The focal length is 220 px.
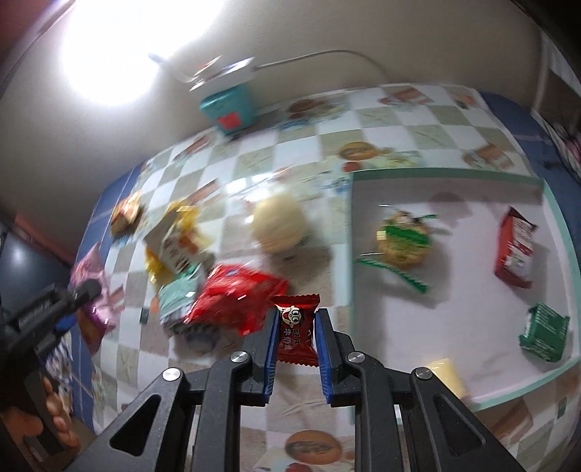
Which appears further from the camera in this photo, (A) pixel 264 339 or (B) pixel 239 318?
(B) pixel 239 318

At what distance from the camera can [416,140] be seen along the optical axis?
24.4cm

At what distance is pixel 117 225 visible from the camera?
0.34 m

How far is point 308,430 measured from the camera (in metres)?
0.15

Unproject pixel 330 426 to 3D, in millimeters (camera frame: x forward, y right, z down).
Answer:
(152, 31, 148)

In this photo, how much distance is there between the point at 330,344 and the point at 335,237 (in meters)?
0.15

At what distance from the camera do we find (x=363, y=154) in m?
0.26

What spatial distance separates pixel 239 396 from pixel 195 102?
505 mm

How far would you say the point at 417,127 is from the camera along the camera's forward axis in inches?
9.96

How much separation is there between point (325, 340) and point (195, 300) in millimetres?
170

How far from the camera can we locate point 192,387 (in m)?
0.06

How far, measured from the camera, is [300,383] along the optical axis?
176 mm

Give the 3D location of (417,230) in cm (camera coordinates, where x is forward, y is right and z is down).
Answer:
(17.7, 11.0, -2.3)

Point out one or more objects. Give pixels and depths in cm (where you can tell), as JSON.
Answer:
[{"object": "small red candy packet", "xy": [296, 332], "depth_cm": 11.3}, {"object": "round green-wrapped snack", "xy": [401, 241], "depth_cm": 17.6}, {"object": "tabletop", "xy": [312, 120], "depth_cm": 31.9}, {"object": "shallow mint-rimmed tray", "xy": [556, 225]}, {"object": "green packet", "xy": [543, 332]}, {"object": "purple packet", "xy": [104, 310]}]

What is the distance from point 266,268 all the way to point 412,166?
0.21 metres

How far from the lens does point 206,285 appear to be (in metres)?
0.21

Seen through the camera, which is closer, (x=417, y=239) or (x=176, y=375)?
(x=176, y=375)
